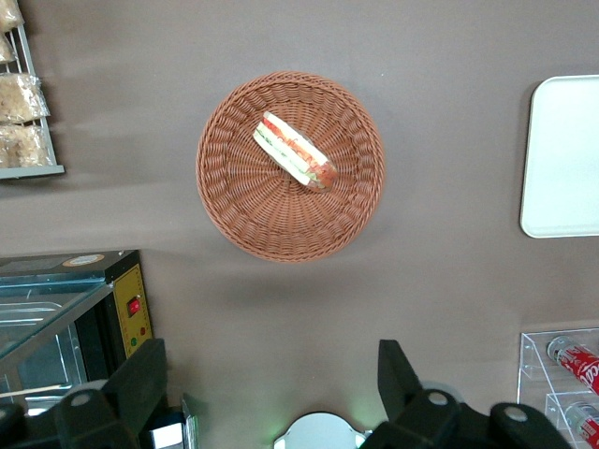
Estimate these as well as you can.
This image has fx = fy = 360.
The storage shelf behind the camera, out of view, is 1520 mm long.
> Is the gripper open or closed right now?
Open
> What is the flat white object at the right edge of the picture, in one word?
Tray
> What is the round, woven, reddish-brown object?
It is a wicker basket.
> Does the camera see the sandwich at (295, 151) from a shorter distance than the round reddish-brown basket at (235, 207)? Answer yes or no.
yes
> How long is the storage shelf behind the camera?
The storage shelf is 1520 mm long.
